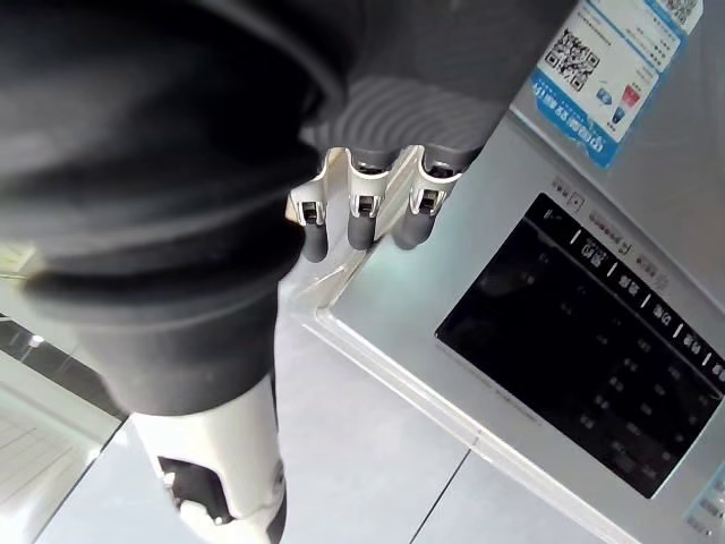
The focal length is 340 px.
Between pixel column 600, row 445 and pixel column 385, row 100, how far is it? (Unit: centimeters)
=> 25.8cm
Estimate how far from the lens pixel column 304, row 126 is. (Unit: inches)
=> 2.5in
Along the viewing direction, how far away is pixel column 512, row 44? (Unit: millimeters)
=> 60mm
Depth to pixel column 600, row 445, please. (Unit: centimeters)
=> 21.9cm
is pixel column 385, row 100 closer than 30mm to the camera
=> no
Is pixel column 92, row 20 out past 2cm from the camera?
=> yes
